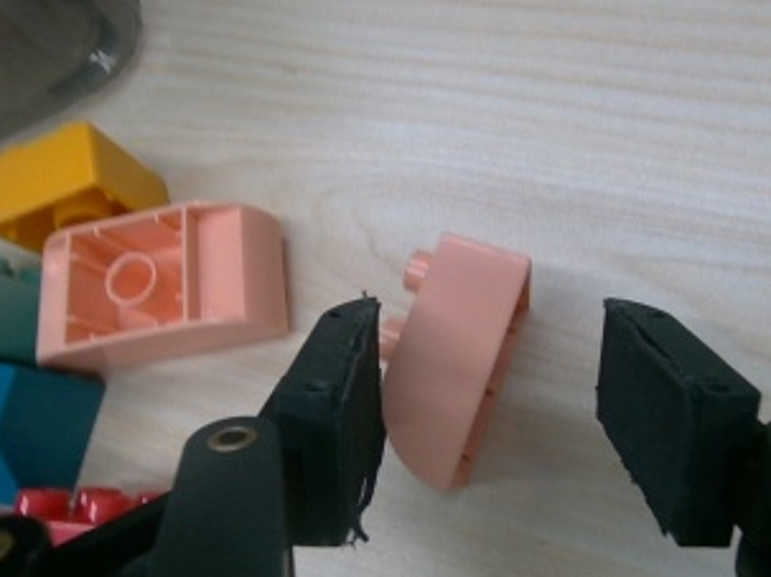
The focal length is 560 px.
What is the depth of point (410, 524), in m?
0.129
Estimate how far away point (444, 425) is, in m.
0.098
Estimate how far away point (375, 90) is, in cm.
16.4
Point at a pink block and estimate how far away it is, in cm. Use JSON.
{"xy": [459, 354], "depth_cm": 9.8}
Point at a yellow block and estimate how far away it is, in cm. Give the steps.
Pixel: (64, 179)
Opposite edges: (46, 135), (77, 221)
Apparent span = √((77 − 46)² + (221 − 135)²) = 91 px
Real span ≈ 2.2 cm
Distance from the camera = focal length × real span / apparent span = 560 × 2.2 / 91 = 13.5 cm
